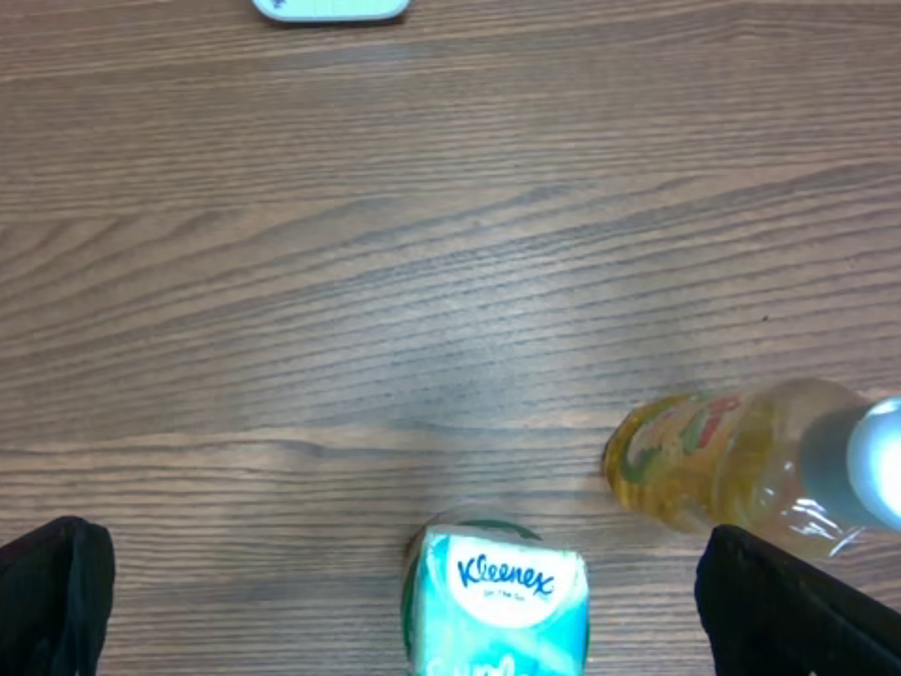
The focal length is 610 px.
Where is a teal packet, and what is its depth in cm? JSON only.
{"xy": [496, 594], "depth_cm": 18.5}
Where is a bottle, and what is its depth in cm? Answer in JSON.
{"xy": [796, 460], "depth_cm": 16.1}
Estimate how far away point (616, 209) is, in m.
0.32
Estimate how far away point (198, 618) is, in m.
0.29
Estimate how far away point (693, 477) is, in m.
0.20
